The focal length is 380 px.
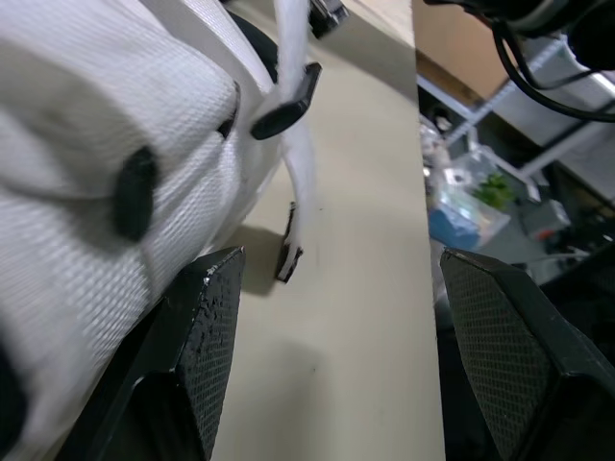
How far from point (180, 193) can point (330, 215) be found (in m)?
0.10

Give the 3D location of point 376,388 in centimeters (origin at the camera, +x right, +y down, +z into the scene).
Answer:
(2.3, 5.3, 12.5)

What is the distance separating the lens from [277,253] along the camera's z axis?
13.1 centimetres

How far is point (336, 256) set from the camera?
0.475 ft

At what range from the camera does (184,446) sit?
0.208ft

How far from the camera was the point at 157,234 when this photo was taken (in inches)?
2.39

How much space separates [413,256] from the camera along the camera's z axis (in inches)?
6.70

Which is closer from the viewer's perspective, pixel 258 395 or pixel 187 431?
pixel 187 431

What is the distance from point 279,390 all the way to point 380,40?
0.25 meters

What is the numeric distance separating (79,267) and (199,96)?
0.03 metres

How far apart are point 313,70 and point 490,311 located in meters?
0.07

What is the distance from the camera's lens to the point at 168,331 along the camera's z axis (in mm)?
63

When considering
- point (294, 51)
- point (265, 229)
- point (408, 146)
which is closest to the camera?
point (294, 51)

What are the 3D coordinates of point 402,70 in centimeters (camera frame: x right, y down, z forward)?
(6.6, -11.1, 26.3)

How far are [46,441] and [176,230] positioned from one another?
36 millimetres

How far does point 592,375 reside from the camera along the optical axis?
56 millimetres

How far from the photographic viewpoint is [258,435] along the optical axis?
0.10 m

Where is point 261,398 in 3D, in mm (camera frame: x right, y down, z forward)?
(-13, 46, 103)

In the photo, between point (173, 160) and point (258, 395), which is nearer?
point (173, 160)

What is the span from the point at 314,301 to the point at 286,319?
0.53 inches

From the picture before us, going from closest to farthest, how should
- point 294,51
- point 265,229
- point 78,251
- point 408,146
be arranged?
1. point 78,251
2. point 294,51
3. point 265,229
4. point 408,146

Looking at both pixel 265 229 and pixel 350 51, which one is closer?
pixel 265 229

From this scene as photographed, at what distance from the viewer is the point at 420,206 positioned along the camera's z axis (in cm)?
19.3
